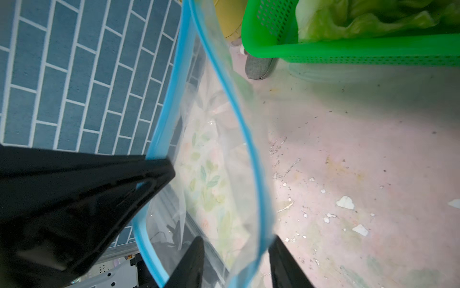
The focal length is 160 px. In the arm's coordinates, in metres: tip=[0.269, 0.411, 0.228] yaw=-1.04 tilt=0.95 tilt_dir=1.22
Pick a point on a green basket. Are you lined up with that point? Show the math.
Green basket: pixel (269, 30)
Spot straight below the gripper: (325, 209)
Offset right in the image ≈ -0.050 m
Offset up in the image ≈ 0.302 m
Image right, in the arm's axes = (cos(yaw), sin(yaw)) = (cos(-1.04), sin(-1.04)) = (0.506, -0.862)
Image up, in the arm's axes = (-sin(yaw), cos(yaw)) = (0.862, 0.506)
Move = offset right × image right + offset up × image up = -0.050 × (0.506, -0.862) + 0.302 × (0.862, 0.506) = (0.235, 0.196) m
Target = tip + move = (0.269, 0.411) + (0.235, 0.196) = (0.504, 0.607) m
Distance to move = √(0.235² + 0.196²) = 0.306 m
Lined up (within 0.02 m)? 0.306 ≥ 0.02, so no
